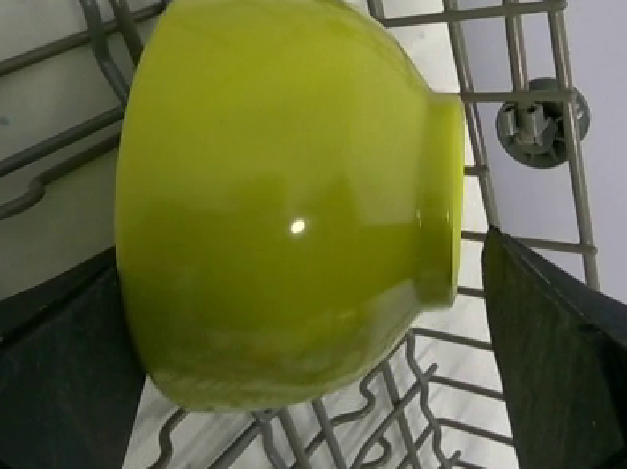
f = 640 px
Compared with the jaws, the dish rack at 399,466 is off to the right.
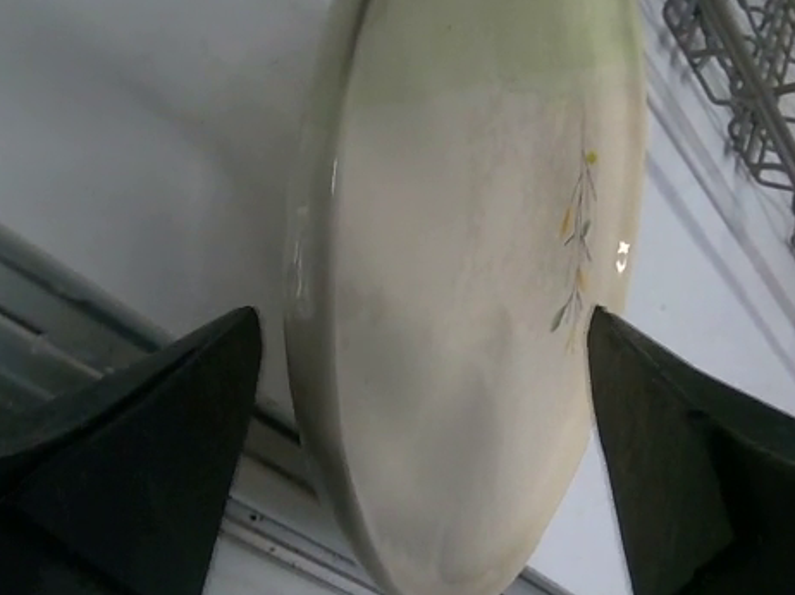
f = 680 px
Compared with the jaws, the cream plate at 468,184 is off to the right.
